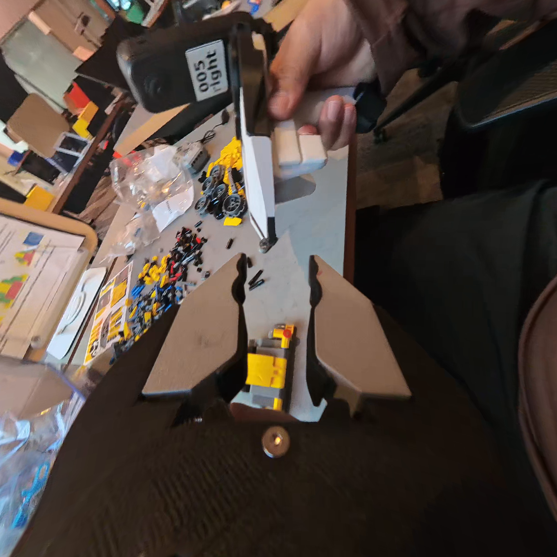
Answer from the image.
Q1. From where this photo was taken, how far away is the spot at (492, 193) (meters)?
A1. 0.259 meters

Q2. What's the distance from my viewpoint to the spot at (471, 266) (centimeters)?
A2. 24.2 centimeters

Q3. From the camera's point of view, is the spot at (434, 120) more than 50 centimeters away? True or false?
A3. true

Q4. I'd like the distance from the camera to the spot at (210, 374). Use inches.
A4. 2.6 inches

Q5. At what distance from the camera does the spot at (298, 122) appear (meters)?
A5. 0.188 meters

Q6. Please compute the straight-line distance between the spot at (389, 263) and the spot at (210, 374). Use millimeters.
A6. 293 millimeters

